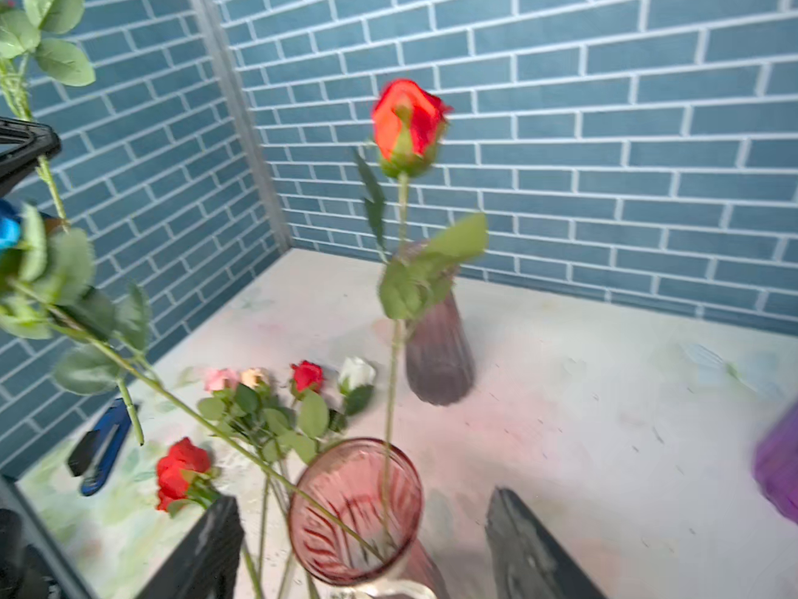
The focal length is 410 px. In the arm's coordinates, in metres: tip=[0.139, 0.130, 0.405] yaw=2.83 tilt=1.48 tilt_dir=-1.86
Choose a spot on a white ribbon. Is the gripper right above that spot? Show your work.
White ribbon: pixel (423, 596)
Going straight down, the gripper lands: below the picture
Error right in the picture ≈ -0.004 m
Error up in the picture ≈ 0.077 m
Picture right, in the arm's axes = (cos(yaw), sin(yaw)) = (cos(2.83), sin(2.83)) = (-0.952, 0.307)
Picture up, in the arm's axes = (-sin(yaw), cos(yaw)) = (-0.307, -0.952)
Move = error right × picture right + error up × picture up = -0.004 × (-0.952, 0.307) + 0.077 × (-0.307, -0.952) = (-0.020, -0.075) m
New position = tip + move = (0.139, 0.130) + (-0.020, -0.075) = (0.119, 0.055) m
Distance to move = √((-0.020)² + (-0.075)²) = 0.078 m
Lined up (within 0.02 m)? 0.078 ≥ 0.02, so no
